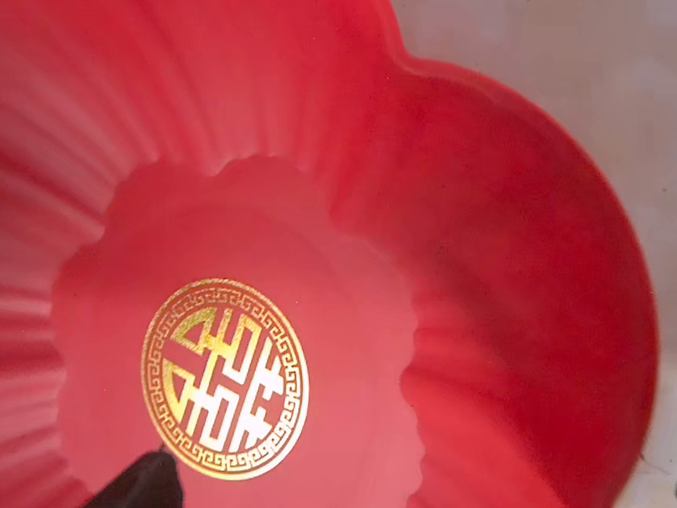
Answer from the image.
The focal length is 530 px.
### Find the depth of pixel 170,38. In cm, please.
15.1 centimetres.

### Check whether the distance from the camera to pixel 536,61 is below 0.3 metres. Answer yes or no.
Yes.

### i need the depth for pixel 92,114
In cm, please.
17.5 centimetres.

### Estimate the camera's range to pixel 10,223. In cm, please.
19.6 centimetres.

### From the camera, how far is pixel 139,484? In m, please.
0.097 metres.

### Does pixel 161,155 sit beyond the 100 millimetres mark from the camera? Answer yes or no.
Yes.

